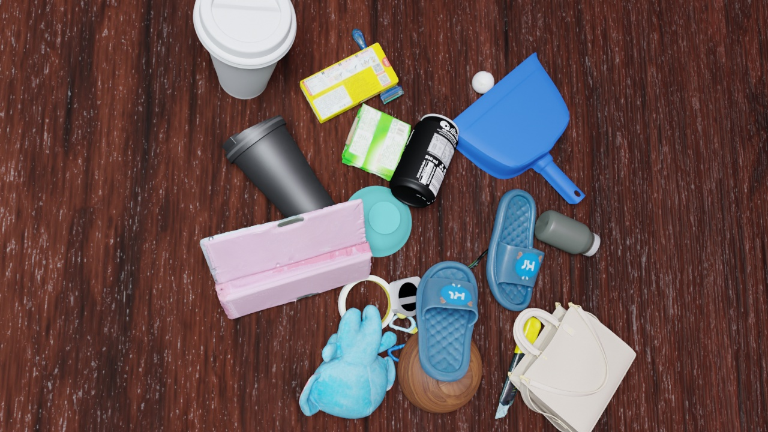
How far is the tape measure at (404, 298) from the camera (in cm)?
91.2
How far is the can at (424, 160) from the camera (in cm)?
92.0
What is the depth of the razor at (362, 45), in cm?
96.2
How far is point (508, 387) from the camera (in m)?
0.948
